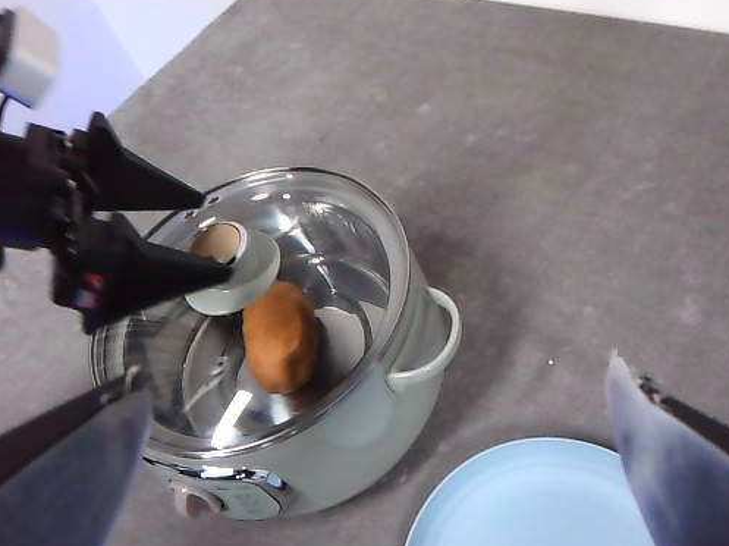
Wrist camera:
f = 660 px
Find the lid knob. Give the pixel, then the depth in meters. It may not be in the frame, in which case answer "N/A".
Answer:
column 238, row 266, 0.456 m
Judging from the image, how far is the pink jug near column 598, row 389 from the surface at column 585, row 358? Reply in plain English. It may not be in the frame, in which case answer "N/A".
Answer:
N/A
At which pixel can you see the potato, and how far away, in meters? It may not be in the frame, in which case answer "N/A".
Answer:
column 285, row 338, 0.483 m
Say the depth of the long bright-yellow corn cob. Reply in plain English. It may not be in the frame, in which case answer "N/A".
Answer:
N/A
